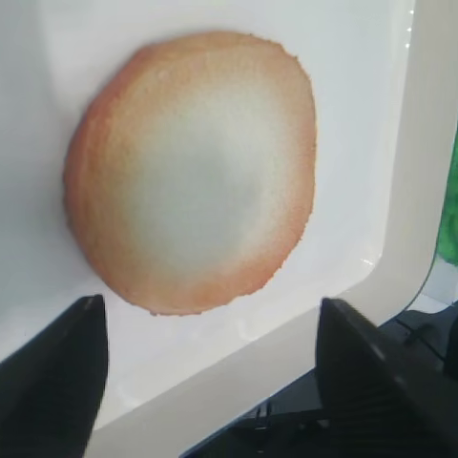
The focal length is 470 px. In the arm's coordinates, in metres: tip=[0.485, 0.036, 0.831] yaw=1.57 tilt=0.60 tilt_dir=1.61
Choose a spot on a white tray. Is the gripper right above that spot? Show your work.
White tray: pixel (4, 75)
Going straight down, the gripper lands at: (147, 263)
Offset right in the picture ≈ -0.032 m
Offset up in the picture ≈ 0.058 m
Picture right, in the arm's axes = (cos(yaw), sin(yaw)) = (cos(1.57), sin(1.57)) = (0.001, 1.000)
Picture up, in the arm's axes = (-sin(yaw), cos(yaw)) = (-1.000, 0.001)
Move = offset right * picture right + offset up * picture up = -0.032 * (0.001, 1.000) + 0.058 * (-1.000, 0.001) = (-0.058, -0.032) m
Goal = tip + move = (0.485, 0.036) + (-0.058, -0.032) = (0.427, 0.004) m
Length of the move = sqrt((-0.058)^2 + (-0.032)^2) = 0.066 m
Lined up (within 0.02 m)? 0.066 >= 0.02, so no
